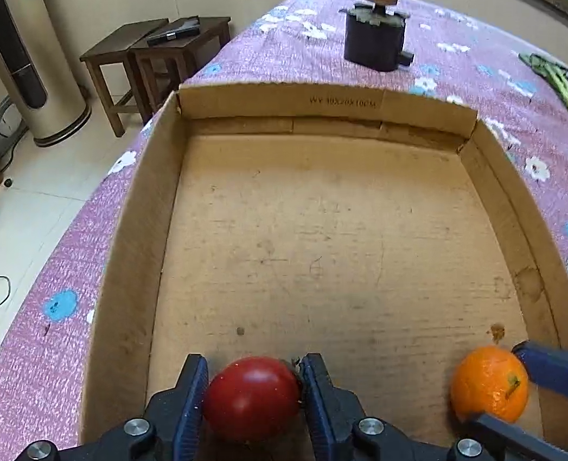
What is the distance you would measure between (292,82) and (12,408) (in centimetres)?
23.6

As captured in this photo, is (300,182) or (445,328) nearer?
(445,328)

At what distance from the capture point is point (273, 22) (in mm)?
351

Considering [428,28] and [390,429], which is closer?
[390,429]

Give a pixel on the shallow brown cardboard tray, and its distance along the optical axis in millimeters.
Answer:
(140,225), 135 millimeters

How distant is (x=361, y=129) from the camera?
8.29 inches

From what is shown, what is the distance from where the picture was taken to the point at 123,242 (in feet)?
0.394

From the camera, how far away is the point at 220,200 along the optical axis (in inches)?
6.93

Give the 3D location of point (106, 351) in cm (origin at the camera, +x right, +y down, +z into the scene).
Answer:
(-6.1, 4.0, 9.7)

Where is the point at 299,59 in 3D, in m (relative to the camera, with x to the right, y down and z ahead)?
(0.018, -0.165, 0.292)

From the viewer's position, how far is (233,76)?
0.266 m

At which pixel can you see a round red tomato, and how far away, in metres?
(250, 399), 0.092 metres

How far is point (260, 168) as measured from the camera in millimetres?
192

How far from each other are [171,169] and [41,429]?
151 mm

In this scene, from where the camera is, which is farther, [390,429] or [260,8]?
[260,8]

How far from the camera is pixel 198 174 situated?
0.615 ft

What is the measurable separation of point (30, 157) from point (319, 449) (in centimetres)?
200.7

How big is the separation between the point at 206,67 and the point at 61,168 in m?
1.471

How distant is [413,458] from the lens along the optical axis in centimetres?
6.0
